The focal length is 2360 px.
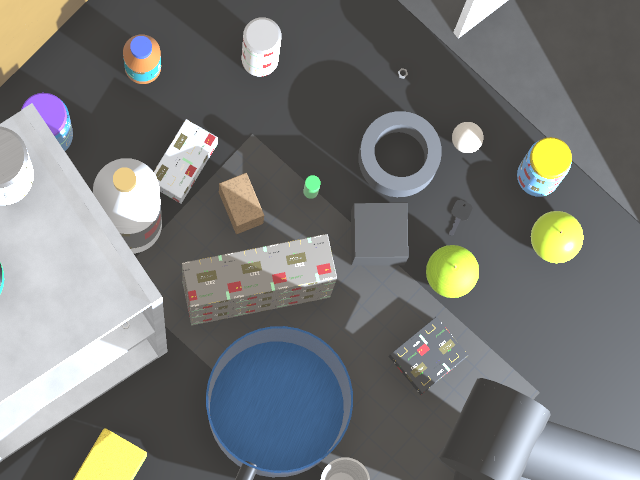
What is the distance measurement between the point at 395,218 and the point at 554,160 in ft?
0.772

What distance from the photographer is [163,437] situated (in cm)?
329.8

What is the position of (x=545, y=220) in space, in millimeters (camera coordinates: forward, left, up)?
(3322, -317, 27)

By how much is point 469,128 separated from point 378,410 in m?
0.420

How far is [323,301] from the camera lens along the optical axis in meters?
3.343

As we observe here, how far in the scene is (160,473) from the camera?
3289mm

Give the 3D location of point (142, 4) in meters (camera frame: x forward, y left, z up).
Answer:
(3.407, 0.256, 0.340)

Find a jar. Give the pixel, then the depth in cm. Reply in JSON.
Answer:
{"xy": [544, 166], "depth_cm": 326.0}

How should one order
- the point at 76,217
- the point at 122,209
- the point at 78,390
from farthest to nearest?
1. the point at 78,390
2. the point at 122,209
3. the point at 76,217

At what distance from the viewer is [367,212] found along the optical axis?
3298 millimetres

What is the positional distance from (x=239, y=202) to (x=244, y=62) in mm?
213

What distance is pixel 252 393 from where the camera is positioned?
3.311 m

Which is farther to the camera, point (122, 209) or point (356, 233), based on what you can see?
point (356, 233)

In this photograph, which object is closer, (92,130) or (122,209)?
(122,209)

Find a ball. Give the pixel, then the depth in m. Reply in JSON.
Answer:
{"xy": [467, 137], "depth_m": 3.351}

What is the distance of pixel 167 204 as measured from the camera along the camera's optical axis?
335.7 cm

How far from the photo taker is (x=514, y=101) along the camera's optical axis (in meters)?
4.252

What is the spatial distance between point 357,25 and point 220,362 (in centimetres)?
54.7

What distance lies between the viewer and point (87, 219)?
2.833 meters
